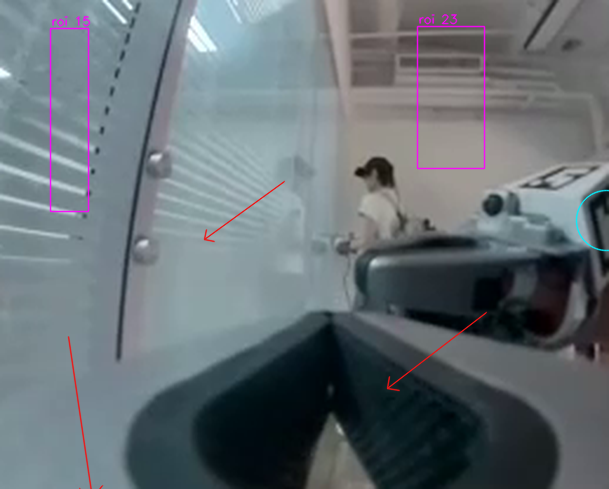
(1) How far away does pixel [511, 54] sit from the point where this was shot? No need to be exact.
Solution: Estimated at 347 centimeters.
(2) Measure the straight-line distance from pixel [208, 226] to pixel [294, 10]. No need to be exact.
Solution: Roughly 98 centimeters.
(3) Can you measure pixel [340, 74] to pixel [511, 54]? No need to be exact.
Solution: Close to 251 centimeters.
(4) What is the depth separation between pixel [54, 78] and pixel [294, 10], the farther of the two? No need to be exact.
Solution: The gap is 86 centimeters.
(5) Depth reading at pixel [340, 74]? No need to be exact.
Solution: 264 centimeters.
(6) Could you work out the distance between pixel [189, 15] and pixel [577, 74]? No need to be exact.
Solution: The distance is about 477 centimeters.
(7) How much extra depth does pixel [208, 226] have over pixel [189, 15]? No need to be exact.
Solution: It's 22 centimeters deeper.
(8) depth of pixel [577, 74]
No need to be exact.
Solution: Somewhere near 329 centimeters.
